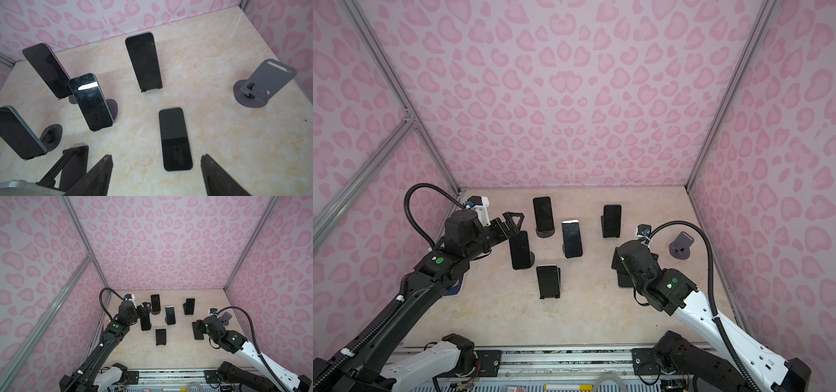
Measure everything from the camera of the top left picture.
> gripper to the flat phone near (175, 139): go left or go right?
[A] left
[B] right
[B] right
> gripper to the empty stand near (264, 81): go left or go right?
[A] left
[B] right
[B] right
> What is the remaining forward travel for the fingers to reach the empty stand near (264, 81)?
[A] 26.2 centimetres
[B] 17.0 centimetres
[B] 17.0 centimetres
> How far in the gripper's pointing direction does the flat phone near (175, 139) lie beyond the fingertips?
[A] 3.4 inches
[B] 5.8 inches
[B] 5.8 inches
